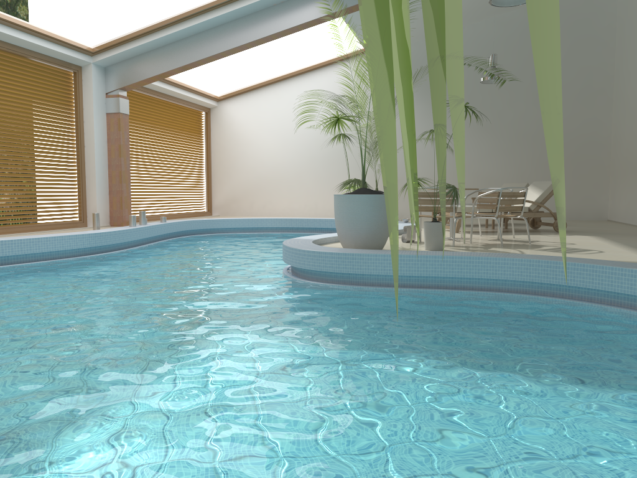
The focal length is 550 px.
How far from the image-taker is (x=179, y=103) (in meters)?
13.8

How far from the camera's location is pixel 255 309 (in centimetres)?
440

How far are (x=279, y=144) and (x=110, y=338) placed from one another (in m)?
11.9

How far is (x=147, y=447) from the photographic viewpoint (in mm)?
2013

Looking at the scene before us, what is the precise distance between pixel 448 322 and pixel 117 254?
5.88 metres

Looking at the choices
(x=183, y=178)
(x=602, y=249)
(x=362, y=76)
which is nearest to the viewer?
(x=362, y=76)

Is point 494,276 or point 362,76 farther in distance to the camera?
point 362,76

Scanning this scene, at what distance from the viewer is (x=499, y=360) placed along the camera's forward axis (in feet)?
9.99

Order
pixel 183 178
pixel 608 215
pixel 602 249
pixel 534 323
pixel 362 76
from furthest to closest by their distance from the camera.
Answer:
pixel 183 178
pixel 608 215
pixel 602 249
pixel 362 76
pixel 534 323

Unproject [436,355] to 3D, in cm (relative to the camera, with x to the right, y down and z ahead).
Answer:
(67, 66, 315)

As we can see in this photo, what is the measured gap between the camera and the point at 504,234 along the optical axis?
881 cm

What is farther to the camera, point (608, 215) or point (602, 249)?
point (608, 215)

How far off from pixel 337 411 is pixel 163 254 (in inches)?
253

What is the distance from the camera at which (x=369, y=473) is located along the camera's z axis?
1.83m

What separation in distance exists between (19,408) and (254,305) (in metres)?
2.31

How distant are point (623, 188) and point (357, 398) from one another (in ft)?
37.4

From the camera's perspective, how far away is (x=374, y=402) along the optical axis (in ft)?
8.01

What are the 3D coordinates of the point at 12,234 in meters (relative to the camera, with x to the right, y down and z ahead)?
(-4.73, -0.07, 8.52)

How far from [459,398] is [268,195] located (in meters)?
13.0

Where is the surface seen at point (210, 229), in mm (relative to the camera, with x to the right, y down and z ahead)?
(-2395, -200, 12243)

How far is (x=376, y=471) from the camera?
1.84m

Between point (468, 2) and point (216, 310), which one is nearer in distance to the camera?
point (216, 310)

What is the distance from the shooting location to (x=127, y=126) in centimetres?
1086
